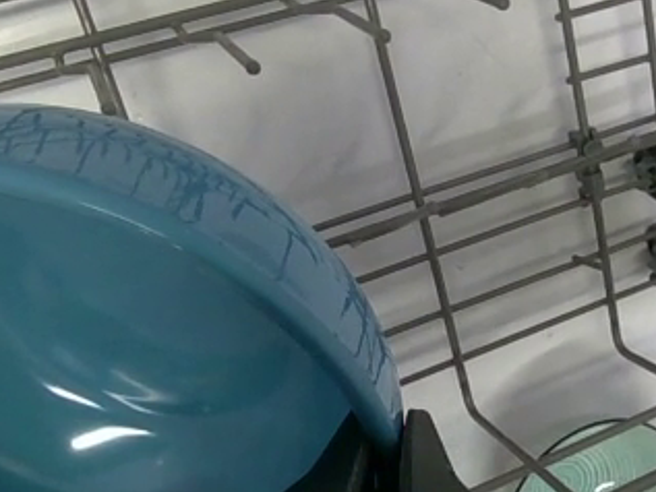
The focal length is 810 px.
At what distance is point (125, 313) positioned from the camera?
0.17m

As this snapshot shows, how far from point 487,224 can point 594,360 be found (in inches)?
4.23

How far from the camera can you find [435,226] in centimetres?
39.7

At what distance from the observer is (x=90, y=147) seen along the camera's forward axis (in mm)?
114

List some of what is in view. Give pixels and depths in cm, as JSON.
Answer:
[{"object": "teal-blue bowl", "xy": [56, 344], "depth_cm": 17.8}]

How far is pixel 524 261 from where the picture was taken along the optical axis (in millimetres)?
415

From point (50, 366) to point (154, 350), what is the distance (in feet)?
0.07

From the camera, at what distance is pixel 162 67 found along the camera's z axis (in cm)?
35.7

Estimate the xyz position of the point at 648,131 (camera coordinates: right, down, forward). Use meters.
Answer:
(0.170, -0.061, 0.421)

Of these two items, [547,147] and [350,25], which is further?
[547,147]

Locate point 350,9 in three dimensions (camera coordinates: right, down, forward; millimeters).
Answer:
(11, -104, 371)

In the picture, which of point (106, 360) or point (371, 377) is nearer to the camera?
point (371, 377)

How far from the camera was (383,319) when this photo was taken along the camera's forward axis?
0.40m

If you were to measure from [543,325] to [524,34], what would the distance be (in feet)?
0.48

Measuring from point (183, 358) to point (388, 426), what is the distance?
6.8cm

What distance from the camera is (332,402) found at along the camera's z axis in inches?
6.38

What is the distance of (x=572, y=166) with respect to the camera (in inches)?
14.42

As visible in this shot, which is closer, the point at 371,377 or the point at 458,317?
the point at 371,377
